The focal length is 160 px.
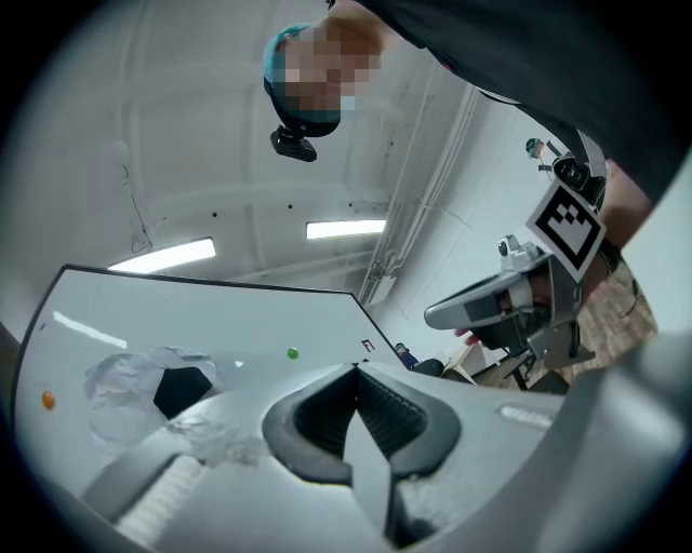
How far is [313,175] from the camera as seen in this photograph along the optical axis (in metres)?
2.154

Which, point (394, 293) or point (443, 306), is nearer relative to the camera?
point (443, 306)

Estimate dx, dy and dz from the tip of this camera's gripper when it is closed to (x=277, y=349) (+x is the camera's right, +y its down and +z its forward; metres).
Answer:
(-0.209, 0.142, 0.301)

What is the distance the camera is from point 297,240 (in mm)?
2718

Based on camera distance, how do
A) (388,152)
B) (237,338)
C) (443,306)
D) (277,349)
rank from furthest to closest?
1. (388,152)
2. (277,349)
3. (237,338)
4. (443,306)

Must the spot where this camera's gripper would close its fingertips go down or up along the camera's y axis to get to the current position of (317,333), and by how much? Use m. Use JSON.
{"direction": "down", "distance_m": 0.135}

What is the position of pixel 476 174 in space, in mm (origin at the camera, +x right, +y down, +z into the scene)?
(2082, -1735, 2016)

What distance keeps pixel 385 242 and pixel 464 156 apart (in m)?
2.169

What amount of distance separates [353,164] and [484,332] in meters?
2.917

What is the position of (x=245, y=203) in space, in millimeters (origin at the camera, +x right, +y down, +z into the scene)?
(-1428, -1045, 1910)

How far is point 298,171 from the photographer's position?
6.605ft

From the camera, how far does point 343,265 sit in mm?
3483

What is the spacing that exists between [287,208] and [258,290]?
2.151 metres

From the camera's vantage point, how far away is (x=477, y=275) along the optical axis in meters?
2.405

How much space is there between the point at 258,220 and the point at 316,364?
239.7 cm

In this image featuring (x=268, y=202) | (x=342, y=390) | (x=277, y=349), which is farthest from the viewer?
(x=268, y=202)

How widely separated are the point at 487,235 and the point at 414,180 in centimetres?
157.4

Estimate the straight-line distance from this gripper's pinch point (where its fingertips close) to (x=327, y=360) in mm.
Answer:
426

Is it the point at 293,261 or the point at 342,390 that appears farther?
the point at 293,261

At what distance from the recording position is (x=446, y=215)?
2.616 metres

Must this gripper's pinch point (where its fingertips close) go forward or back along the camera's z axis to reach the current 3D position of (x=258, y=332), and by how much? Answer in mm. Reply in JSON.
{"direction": "forward", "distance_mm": 309}

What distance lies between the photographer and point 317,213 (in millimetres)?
2580

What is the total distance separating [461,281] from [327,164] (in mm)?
2998

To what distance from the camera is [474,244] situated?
7.726ft

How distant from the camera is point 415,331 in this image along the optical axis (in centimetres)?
361.5

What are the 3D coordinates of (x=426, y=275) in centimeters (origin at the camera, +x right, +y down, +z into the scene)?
(157.7, -6.9, 317.9)

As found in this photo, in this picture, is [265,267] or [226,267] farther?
[265,267]
